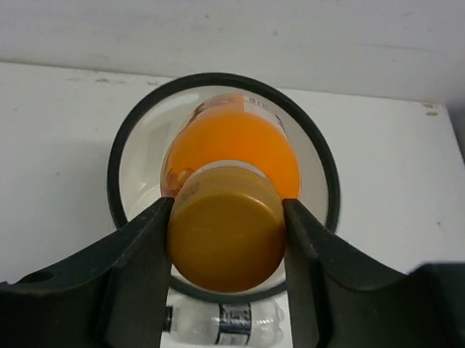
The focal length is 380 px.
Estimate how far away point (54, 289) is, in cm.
6.1
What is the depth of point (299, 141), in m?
0.357
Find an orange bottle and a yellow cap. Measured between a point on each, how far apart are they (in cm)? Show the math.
Orange bottle: pixel (226, 183), depth ≈ 12.3 cm
Yellow cap: pixel (226, 229), depth ≈ 12.2 cm
Gap in the image plane ≈ 1.5 cm
Depth gap = 12.3 - 12.2 = 0.1 cm
Total distance = sqrt(gap in the image plane^2 + depth gap^2) = sqrt(1.5^2 + 0.1^2) = 1.5 cm
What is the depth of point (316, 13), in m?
0.501
